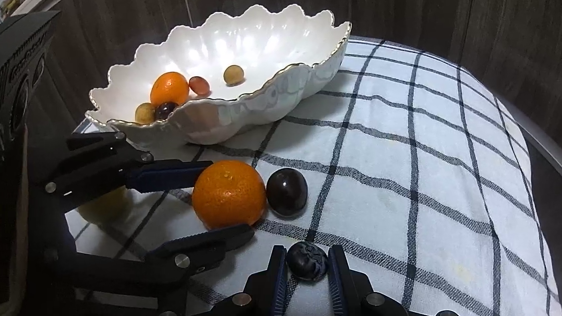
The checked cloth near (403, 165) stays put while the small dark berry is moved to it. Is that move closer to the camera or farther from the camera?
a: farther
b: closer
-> a
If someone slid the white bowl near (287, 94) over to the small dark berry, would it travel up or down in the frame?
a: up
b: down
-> b
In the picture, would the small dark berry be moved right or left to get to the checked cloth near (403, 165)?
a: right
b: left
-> a
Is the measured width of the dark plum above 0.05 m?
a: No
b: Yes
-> a
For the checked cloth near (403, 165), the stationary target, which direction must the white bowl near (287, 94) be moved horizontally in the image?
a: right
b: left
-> a
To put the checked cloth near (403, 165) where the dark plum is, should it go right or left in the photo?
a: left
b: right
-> a
